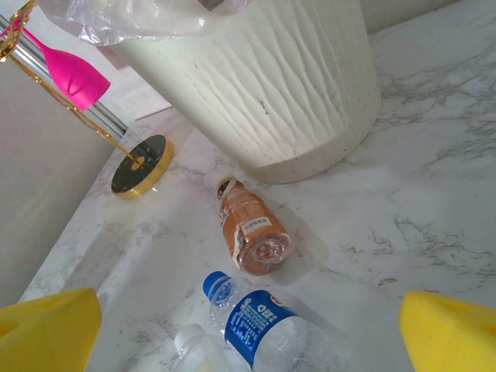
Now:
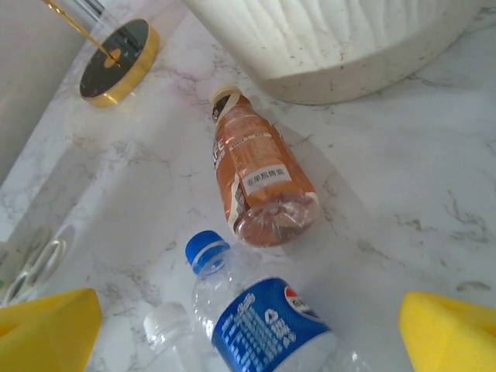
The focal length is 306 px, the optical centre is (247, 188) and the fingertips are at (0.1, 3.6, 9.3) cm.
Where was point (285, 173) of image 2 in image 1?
[268, 221]
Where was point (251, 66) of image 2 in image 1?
[241, 161]
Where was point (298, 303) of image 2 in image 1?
[279, 302]
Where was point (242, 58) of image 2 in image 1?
[234, 156]
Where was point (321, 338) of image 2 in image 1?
[293, 317]
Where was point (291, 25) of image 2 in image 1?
[260, 138]
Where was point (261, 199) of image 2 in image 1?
[254, 236]
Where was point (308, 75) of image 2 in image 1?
[277, 165]
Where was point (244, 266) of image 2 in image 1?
[244, 286]
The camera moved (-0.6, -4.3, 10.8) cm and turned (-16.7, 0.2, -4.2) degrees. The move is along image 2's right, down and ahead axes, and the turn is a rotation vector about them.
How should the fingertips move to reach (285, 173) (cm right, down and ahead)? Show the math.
In image 1: (268, 221)
Lens distortion: small
Corrected for the turn = (268, 221) rotated by (16.7, -0.2, 4.2) degrees = (268, 133)
Shift in y = 133 − 173 = -40 px
Pixels from centre = 133 − 188 = -55 px
Depth = (focal length × move down − pixels from centre × move ahead) ÷ shift = (306 × (-4.3) − (-55) × 10.8) ÷ (-40) = (-1315.8 − (-594)) ÷ (-40) = -721.8 ÷ (-40) = 18.0 cm
Right of the camera = (x − centre x) × depth ÷ focal length = (285 − 247) × 18.0 ÷ 306 = 2.2 cm
Down from the camera = (y − centre y) × depth ÷ focal length = (173 − 188) × 18.0 ÷ 306 = -0.9 cm
From the fingertips = (right, down, depth) − fingertips = (2.2, -0.9, 18.0) − (0.1, 3.6, 9.3) = (2.1, -4.5, 8.7) cm
Would closing now pinch that exact spot? no
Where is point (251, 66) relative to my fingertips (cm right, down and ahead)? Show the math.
In image 1: (241, 161)
Lens distortion: small
Corrected for the turn = (241, 161) rotated by (16.7, -0.2, 4.2) degrees = (245, 66)
Shift in x = 245 − 251 = -6 px, too small to triangulate
Depth ≈ 24.2 cm
Right of the camera = (x − centre x) × depth ÷ focal length = (251 − 247) × 24.2 ÷ 306 = 0.3 cm
Down from the camera = (y − centre y) × depth ÷ focal length = (66 − 188) × 24.2 ÷ 306 = -9.6 cm
From the fingertips = (right, down, depth) − fingertips = (0.3, -9.6, 24.2) − (0.1, 3.6, 9.3) = (0.2, -13.2, 14.9) cm
Would closing now pinch that exact spot? no
